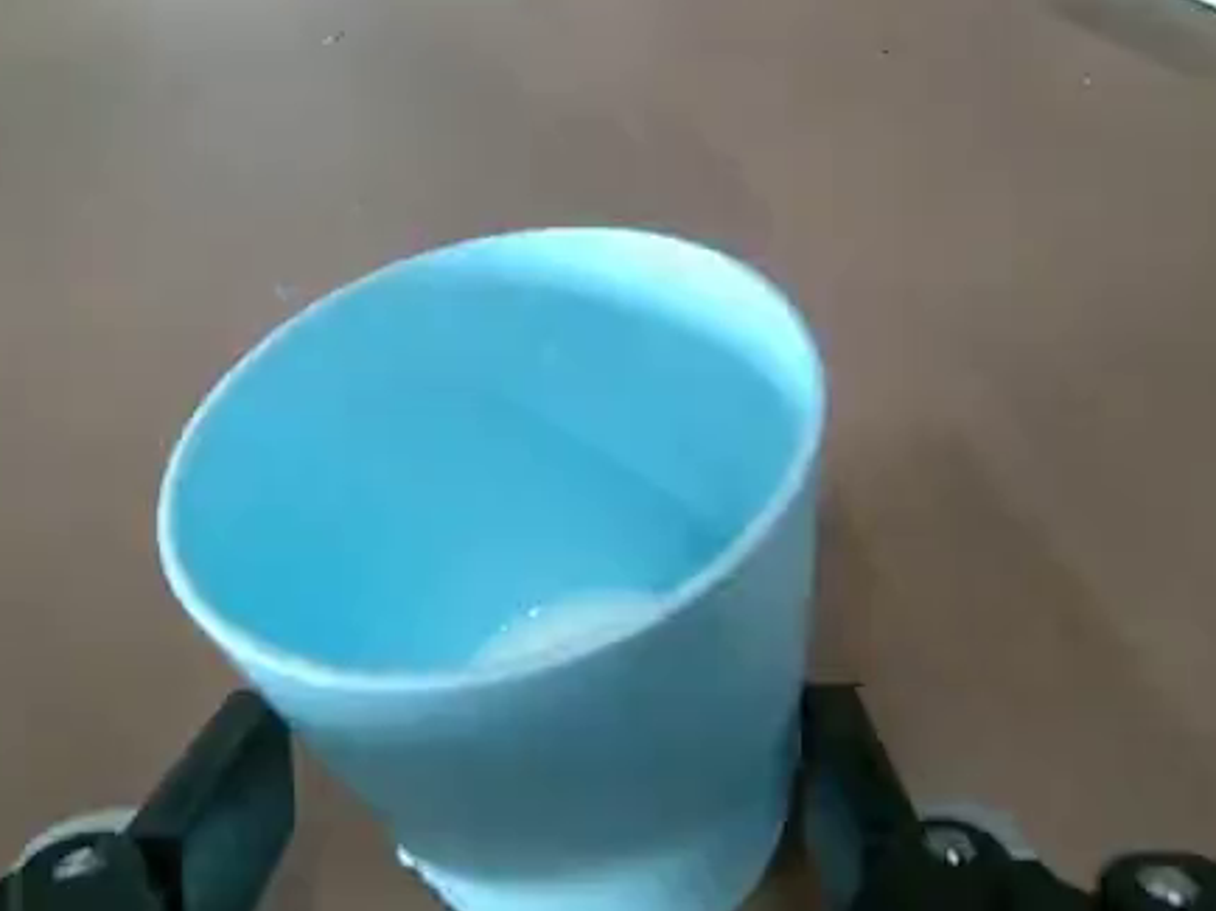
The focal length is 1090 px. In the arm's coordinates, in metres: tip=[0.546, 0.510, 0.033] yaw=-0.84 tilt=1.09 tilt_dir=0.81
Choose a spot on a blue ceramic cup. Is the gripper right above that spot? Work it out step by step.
Blue ceramic cup: at (486, 517)
Where the gripper would land: (585, 818)
Offset right in the image ≈ -0.009 m
Offset up in the image ≈ 0.026 m
Image right, in the arm's axes = (cos(yaw), sin(yaw)) = (cos(-0.84), sin(-0.84)) = (0.667, -0.745)
Image up, in the arm's axes = (-sin(yaw), cos(yaw)) = (0.745, 0.667)
Move = offset right * image right + offset up * image up = -0.009 * (0.667, -0.745) + 0.026 * (0.745, 0.667) = (0.013, 0.024) m
New position = tip + move = (0.546, 0.510) + (0.013, 0.024) = (0.559, 0.534) m
Distance to move = sqrt(0.013^2 + 0.024^2) = 0.027 m
Lined up (within 0.02 m)? 0.027 >= 0.02, so no
